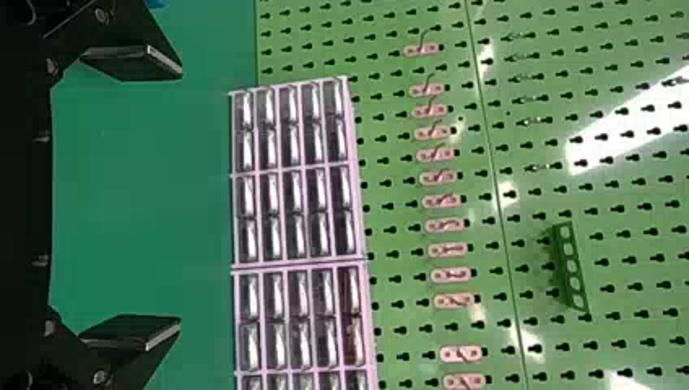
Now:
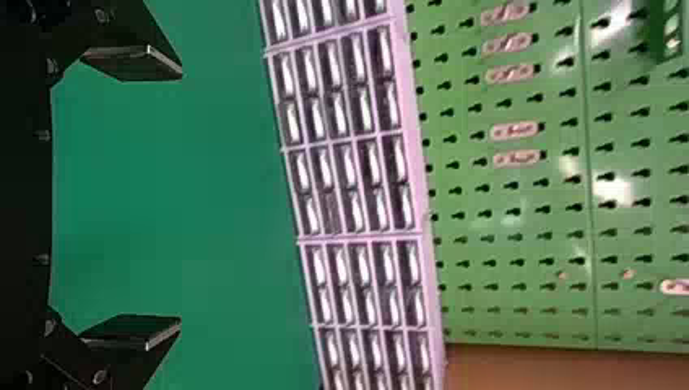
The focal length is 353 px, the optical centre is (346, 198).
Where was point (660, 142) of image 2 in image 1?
[582, 375]
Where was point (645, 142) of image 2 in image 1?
[570, 373]
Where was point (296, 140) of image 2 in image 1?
[253, 364]
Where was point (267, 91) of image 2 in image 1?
[229, 309]
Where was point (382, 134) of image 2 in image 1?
[346, 367]
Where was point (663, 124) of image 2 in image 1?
[581, 359]
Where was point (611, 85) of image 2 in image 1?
[537, 320]
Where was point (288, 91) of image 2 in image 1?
[251, 311]
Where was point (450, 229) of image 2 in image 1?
out of view
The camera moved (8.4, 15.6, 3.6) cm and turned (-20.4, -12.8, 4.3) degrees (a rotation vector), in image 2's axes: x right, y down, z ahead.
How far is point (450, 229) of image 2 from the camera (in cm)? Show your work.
Same point in image 1: out of view, so can't triangulate
Depth ≈ 69.8 cm
